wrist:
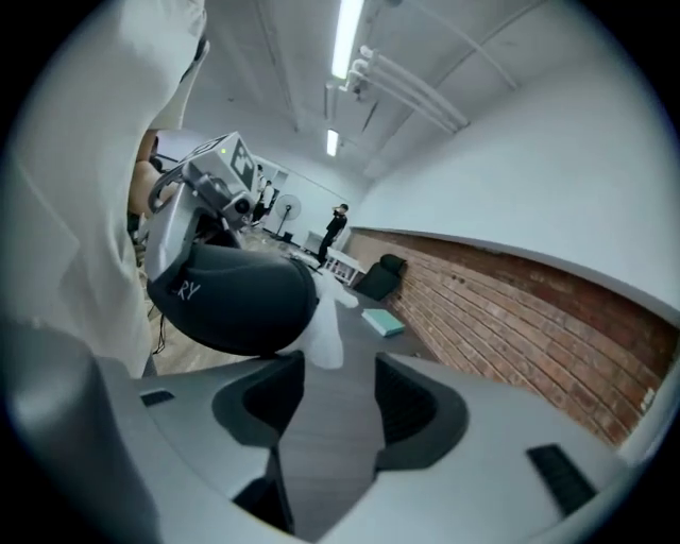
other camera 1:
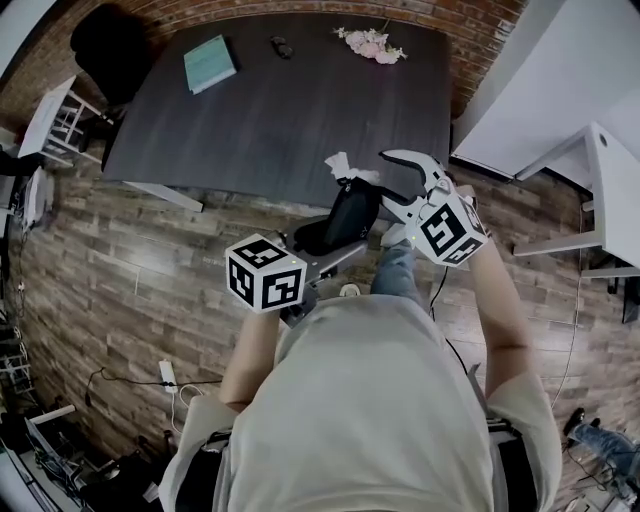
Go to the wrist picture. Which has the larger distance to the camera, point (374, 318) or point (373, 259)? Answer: point (373, 259)
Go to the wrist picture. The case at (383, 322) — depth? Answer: 2.5 ft
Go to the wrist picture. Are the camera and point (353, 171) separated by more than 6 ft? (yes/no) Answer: yes
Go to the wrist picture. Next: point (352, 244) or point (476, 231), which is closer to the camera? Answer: point (476, 231)
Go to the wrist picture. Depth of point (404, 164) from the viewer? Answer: 7.8 ft
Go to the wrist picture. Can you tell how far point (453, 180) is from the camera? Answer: 3.5 ft
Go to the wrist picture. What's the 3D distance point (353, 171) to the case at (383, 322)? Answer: 15.7 ft
